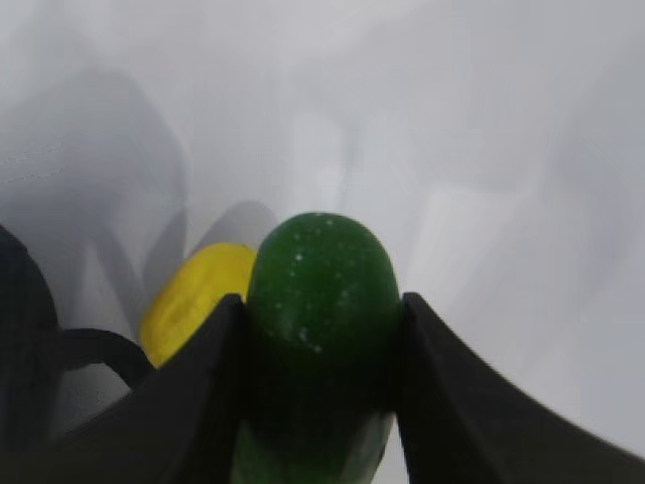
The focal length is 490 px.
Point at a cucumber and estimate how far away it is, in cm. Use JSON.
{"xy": [324, 301], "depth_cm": 9.7}
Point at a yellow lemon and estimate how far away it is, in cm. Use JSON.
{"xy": [216, 272], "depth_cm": 22.5}
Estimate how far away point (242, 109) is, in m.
0.294
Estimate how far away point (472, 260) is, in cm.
22.5
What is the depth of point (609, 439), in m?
0.195
